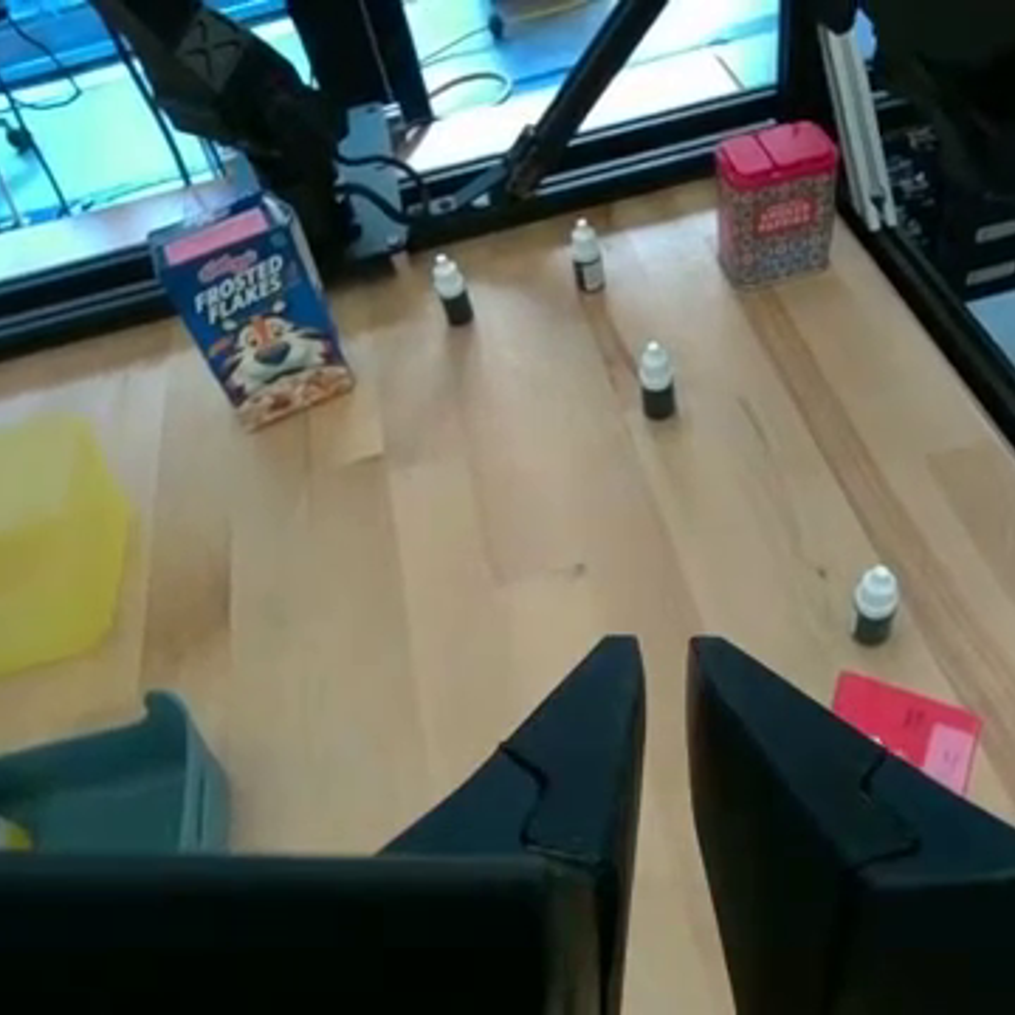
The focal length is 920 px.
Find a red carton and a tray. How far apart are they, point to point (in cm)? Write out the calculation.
Red carton: at (773, 164), depth ~ 53.1 cm
Tray: at (117, 790), depth ~ 42.3 cm
Difference across the image ~ 46.9 cm
Depth difference = 53.1 - 42.3 = 10.8 cm
Distance = sqrt(difference across the image**2 + depth difference**2) = sqrt(46.9**2 + 10.8**2) = 48.1 cm
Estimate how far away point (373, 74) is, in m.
1.03
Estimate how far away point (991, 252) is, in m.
0.76
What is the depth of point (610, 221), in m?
0.65
